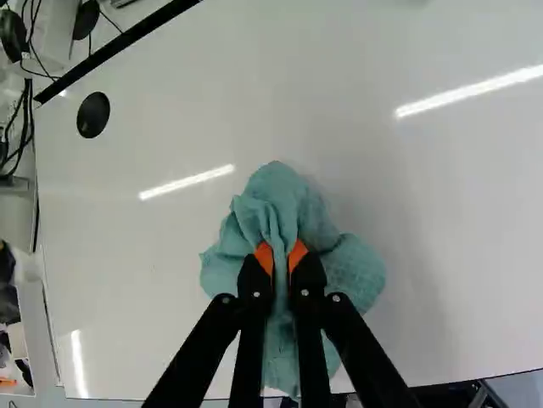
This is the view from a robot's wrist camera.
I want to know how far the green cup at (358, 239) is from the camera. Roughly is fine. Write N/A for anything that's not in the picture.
N/A
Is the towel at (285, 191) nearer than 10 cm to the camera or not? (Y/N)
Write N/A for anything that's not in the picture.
N
